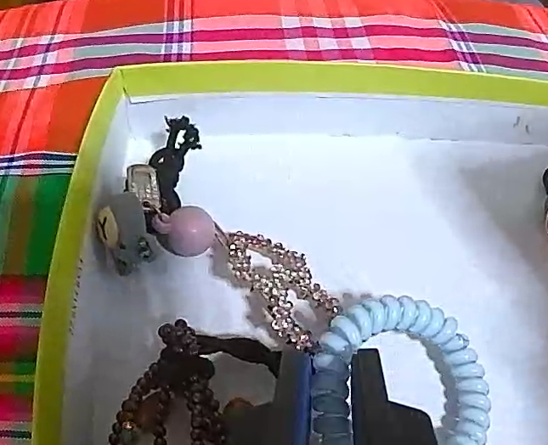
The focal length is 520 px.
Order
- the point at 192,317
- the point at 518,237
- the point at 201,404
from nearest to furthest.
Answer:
the point at 201,404 < the point at 192,317 < the point at 518,237

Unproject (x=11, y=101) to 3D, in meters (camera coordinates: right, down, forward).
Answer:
(-0.117, -0.052, 0.205)

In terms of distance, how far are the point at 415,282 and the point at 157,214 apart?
83 millimetres

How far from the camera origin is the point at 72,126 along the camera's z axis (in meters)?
0.196

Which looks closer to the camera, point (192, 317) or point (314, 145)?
point (192, 317)

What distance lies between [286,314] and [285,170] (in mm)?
57

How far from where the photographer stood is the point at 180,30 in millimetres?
238

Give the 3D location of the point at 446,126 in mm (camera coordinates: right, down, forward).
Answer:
(67, -38, 194)

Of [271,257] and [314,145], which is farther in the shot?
[314,145]

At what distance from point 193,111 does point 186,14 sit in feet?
0.298

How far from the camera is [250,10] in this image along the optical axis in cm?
24.8

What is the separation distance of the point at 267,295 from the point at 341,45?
0.139 m

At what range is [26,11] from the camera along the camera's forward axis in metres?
0.249

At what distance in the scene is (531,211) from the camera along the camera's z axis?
18.0 centimetres

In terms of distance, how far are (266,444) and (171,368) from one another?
48 mm

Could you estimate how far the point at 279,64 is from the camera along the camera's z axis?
17.5 centimetres

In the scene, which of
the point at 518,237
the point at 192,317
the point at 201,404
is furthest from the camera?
the point at 518,237

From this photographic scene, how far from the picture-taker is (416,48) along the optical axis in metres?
0.238

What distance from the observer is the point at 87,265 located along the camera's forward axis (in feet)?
0.464

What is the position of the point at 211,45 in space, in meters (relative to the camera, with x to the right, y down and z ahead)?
(-0.030, -0.082, 0.232)

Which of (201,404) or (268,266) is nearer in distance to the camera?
(201,404)

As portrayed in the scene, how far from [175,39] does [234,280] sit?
0.134m

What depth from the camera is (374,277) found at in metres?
0.161
